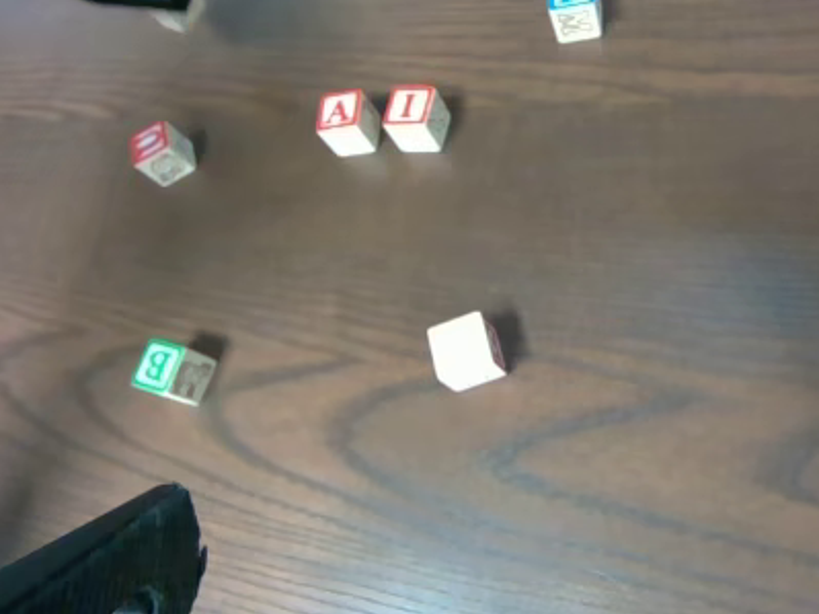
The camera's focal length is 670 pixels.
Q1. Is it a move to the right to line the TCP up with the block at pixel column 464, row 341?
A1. no

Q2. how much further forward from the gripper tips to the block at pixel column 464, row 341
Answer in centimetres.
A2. approx. 23.4cm

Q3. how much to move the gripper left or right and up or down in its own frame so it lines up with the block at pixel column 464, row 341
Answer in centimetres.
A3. left 2.6cm, down 9.8cm

